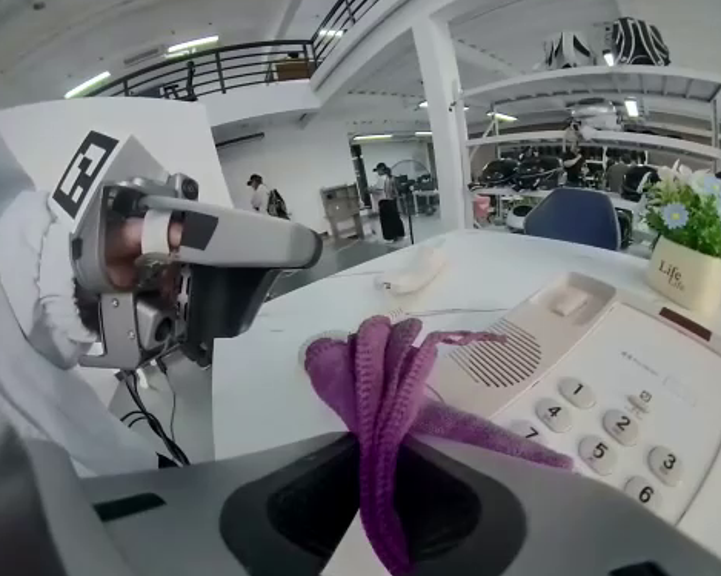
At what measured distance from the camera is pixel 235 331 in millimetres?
170

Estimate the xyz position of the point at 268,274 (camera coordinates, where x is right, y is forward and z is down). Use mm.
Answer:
(-61, 150, -10)

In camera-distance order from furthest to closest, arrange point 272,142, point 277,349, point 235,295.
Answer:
point 272,142, point 277,349, point 235,295

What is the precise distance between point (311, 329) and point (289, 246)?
19.7 centimetres

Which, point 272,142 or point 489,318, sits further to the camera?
point 272,142

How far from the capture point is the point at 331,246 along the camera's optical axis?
14.760ft

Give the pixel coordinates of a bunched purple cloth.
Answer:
[388,381]

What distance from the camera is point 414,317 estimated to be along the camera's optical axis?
0.918 feet

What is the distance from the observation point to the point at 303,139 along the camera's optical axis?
4218 millimetres

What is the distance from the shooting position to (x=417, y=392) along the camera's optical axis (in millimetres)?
90

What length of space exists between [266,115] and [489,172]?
3370 millimetres

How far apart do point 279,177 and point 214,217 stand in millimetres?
4871

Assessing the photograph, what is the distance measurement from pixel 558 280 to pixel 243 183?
4.903m

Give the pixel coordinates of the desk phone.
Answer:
(629, 387)

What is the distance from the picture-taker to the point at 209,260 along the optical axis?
11.8 centimetres

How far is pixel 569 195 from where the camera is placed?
786mm

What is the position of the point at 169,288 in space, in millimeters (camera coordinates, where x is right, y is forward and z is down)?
(-144, 152, -4)

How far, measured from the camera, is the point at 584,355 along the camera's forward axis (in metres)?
0.095

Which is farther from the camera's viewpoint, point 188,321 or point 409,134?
point 409,134
